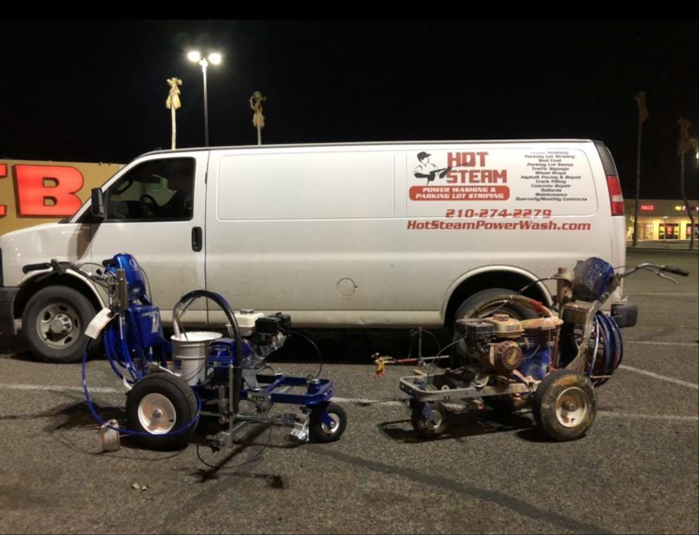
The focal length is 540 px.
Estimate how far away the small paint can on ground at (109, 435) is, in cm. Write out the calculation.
Opposite edges: (109, 419), (112, 452)
Physical size ≈ 19.3 cm
Apparent size = √((112 − 109)² + (452 − 419)²) = 33 px
Depth = focal length × physical size / apparent size = 540 × 19.3 / 33 = 315.8 cm
